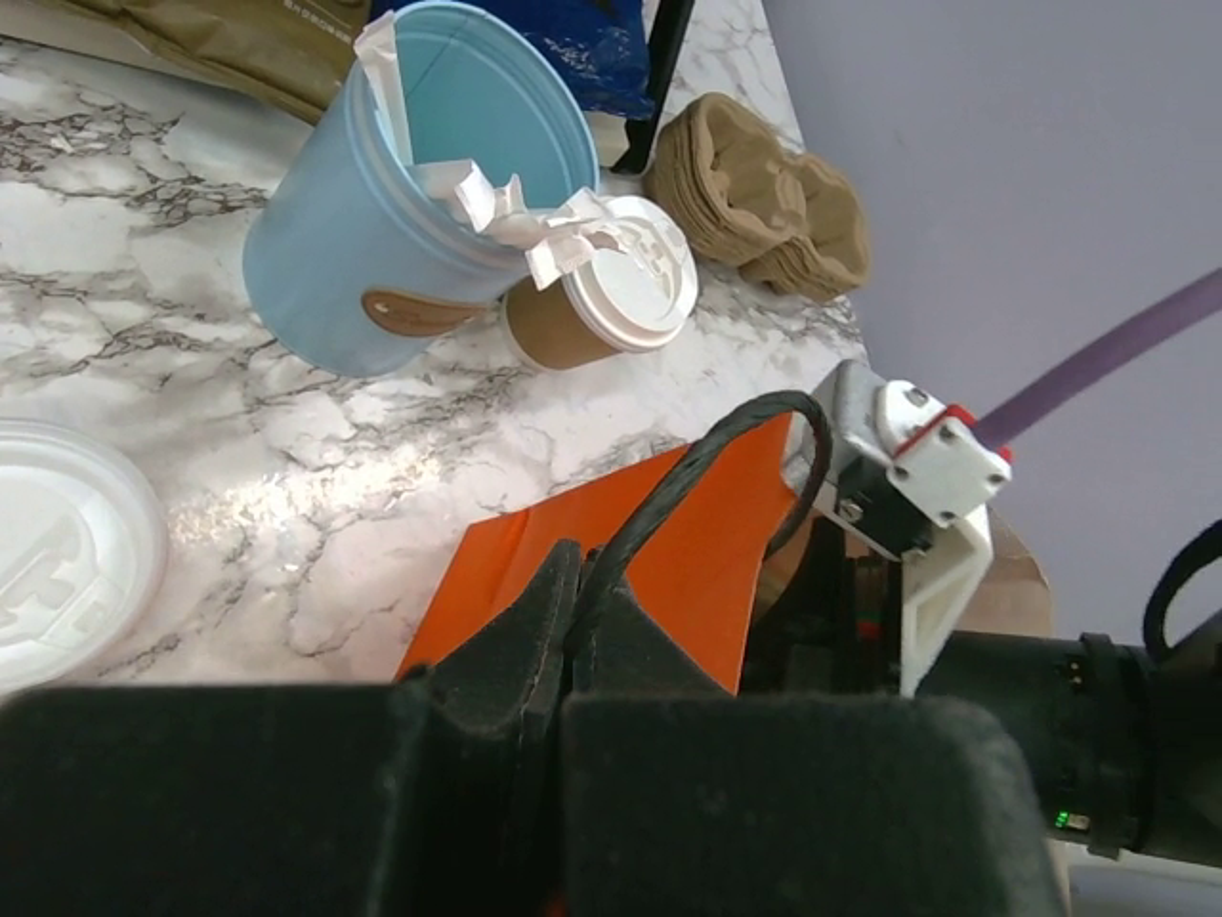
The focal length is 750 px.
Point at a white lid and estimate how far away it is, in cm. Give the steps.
Location: (83, 526)
Endpoints: (84, 436), (84, 660)
Span in the image = 660 - 436 = 224 px
Real span ≈ 7.9 cm
Depth = focal length * real span / span in the image = 750 * 7.9 / 224 = 26.5 cm
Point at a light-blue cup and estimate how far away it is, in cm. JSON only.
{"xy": [363, 268], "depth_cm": 30.6}
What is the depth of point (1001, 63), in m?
0.666
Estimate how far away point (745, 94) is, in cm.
71.4
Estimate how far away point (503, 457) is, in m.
0.449
